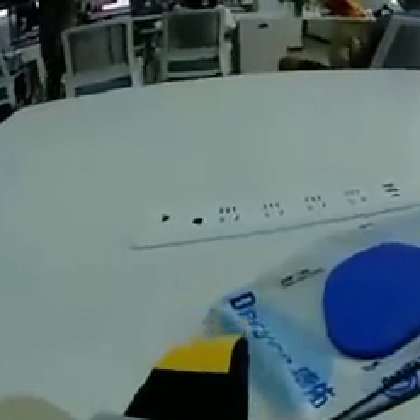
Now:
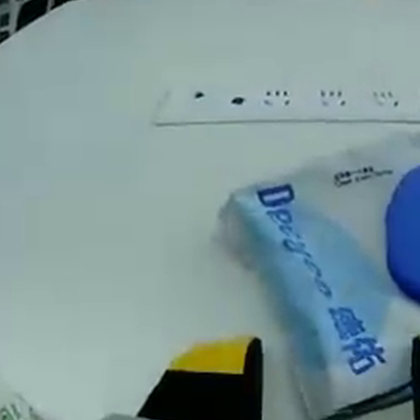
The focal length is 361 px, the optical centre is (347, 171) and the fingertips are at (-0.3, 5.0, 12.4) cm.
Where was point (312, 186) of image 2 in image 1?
[266, 290]
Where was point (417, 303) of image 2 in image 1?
[353, 358]
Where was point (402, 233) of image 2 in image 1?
[336, 313]
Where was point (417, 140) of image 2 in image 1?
[342, 238]
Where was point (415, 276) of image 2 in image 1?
[350, 340]
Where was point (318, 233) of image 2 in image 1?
[277, 322]
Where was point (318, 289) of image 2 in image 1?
[282, 359]
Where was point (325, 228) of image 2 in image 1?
[281, 318]
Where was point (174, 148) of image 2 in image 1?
[153, 270]
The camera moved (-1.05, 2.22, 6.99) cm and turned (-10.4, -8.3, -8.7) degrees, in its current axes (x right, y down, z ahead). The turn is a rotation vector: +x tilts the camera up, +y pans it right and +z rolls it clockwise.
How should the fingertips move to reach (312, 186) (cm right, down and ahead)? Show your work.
In image 1: (266, 290)
Lens distortion: too large to triangulate
Depth ≈ 17.5 cm
Right of the camera = (x - centre x) × depth / focal length = (312 - 347) × 17.5 / 361 = -1.7 cm
Down from the camera = (y - centre y) × depth / focal length = (186 - 171) × 17.5 / 361 = 0.7 cm
From the fingertips = (right, down, depth) - fingertips = (-1.7, 0.7, 17.5) - (-0.3, 5.0, 12.4) = (-1.4, -4.3, 5.1) cm
Is that point where the fingertips would close? no
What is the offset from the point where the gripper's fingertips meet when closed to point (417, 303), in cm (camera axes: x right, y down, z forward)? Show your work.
In image 1: (353, 358)
Lens distortion: too large to triangulate
Depth ≈ 13.8 cm
Right of the camera ≈ 2.8 cm
Down from the camera ≈ 5.4 cm
From the fingertips = (right, down, depth) - fingertips = (2.8, 5.4, 13.8) - (-0.3, 5.0, 12.4) = (3.1, 0.4, 1.4) cm
Is that point where the fingertips would close? maybe
